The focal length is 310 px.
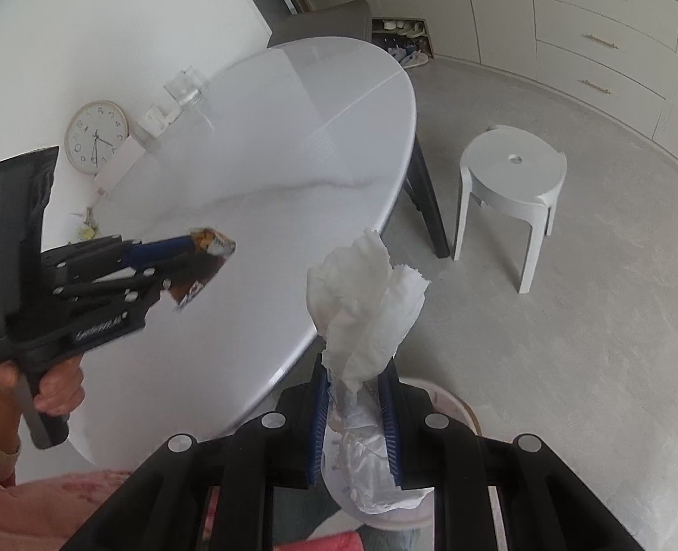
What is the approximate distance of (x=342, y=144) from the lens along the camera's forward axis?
1.336ft

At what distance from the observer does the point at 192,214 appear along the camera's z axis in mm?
475

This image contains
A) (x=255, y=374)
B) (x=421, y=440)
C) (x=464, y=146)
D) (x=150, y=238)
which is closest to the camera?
(x=421, y=440)

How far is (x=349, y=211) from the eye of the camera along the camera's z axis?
1.131ft

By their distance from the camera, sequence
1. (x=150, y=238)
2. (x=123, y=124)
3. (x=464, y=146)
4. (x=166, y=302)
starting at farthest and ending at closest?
1. (x=464, y=146)
2. (x=123, y=124)
3. (x=150, y=238)
4. (x=166, y=302)

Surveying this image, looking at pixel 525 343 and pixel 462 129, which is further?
pixel 462 129

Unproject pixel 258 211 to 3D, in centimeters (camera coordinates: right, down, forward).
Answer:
(-11.2, -8.9, 40.7)

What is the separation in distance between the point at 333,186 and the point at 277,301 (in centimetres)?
15.8

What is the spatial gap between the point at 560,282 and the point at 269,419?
3.692ft

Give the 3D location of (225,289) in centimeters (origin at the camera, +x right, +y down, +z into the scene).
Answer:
(-14.2, 1.7, 36.5)

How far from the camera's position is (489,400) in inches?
31.96

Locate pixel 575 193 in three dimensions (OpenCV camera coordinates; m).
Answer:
(0.994, -0.360, 0.976)

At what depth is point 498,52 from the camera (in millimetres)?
1315

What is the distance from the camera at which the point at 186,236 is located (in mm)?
199

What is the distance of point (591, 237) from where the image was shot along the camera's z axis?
0.88 metres

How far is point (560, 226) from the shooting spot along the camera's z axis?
0.95m

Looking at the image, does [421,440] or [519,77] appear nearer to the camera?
[421,440]

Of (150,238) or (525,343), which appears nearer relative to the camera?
(150,238)

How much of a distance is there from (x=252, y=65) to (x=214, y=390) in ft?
3.07

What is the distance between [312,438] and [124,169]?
106.6 centimetres

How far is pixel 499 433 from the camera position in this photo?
2.471ft

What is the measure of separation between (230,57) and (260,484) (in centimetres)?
125.1

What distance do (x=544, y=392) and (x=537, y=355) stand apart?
0.408ft
